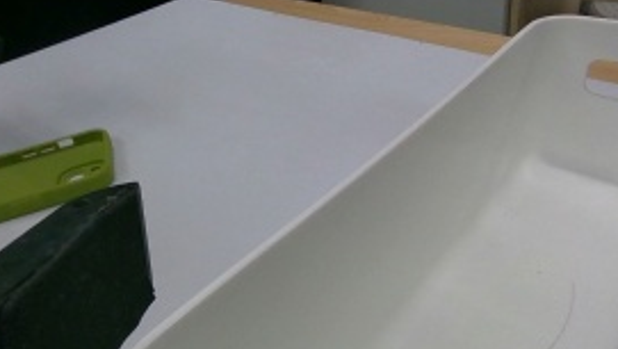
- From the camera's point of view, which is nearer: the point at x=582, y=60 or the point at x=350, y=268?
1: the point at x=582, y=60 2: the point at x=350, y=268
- 2: the point at x=350, y=268
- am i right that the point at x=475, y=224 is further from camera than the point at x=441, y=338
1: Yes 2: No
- 1: Yes
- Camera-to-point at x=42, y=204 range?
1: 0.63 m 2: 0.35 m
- 2: 0.35 m
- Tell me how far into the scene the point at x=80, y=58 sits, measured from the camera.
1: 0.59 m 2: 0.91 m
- 1: 0.59 m
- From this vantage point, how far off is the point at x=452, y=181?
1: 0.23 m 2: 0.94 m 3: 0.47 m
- 1: 0.23 m
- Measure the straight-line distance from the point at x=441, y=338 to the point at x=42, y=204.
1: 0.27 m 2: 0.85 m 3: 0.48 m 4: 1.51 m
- 1: 0.27 m
